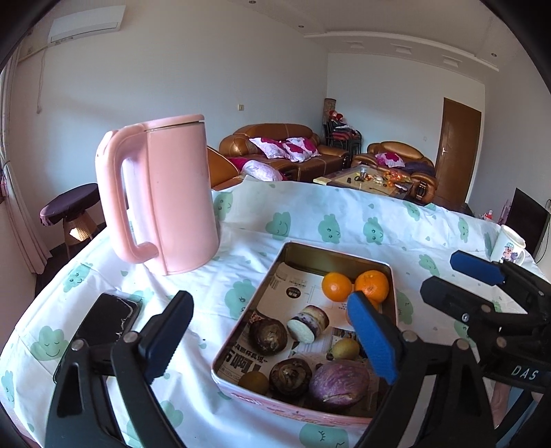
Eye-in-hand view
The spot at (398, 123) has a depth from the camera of 320.0 centimetres.
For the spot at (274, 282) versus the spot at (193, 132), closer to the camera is the spot at (193, 132).
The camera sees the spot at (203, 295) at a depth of 25.1 centimetres.
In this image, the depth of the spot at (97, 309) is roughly 19.6 centimetres.
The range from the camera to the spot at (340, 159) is 317.4 centimetres.
